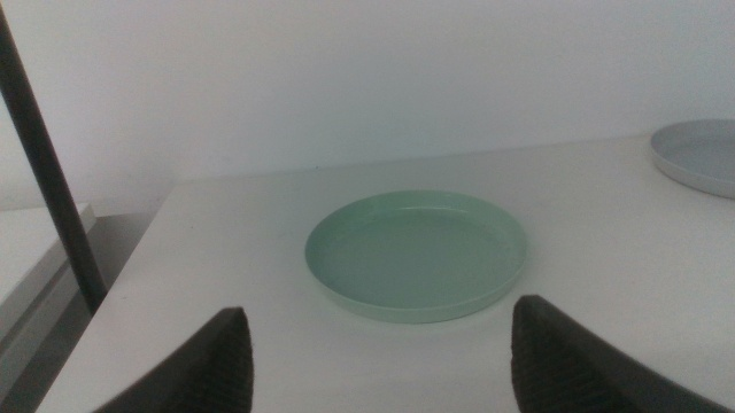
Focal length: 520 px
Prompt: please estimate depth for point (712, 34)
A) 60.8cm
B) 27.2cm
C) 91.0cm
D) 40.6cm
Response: A) 60.8cm

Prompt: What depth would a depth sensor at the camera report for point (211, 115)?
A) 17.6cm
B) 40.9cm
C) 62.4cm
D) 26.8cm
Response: C) 62.4cm

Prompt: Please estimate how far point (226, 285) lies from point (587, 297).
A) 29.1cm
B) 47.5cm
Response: A) 29.1cm

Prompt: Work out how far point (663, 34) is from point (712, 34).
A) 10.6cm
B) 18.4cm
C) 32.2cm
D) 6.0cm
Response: D) 6.0cm

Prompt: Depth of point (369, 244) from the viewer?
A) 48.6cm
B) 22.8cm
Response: A) 48.6cm

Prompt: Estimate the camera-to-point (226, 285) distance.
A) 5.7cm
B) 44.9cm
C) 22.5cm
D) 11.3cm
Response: B) 44.9cm

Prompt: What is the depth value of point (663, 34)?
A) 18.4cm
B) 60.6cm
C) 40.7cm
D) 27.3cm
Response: B) 60.6cm

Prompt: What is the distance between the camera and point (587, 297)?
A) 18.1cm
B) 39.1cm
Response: B) 39.1cm

